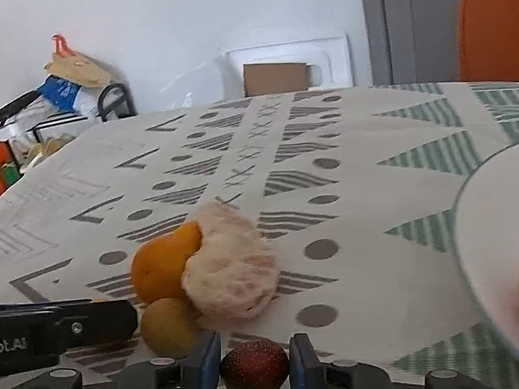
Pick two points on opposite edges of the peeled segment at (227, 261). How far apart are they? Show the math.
Real size ≈ 4.1 cm
Opposite edges: (193, 255), (278, 272)
Size in the image = √((278 - 193)² + (272 - 255)²) = 87 px
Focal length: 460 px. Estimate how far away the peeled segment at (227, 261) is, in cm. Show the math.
Depth = focal length · real size / size in the image = 460 · 4.1 / 87 = 21.7 cm
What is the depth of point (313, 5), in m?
1.47
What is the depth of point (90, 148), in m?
0.48
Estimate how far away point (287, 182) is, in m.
0.30
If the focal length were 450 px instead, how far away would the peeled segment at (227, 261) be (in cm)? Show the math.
Depth = focal length · real size / size in the image = 450 · 4.1 / 87 = 21.2 cm
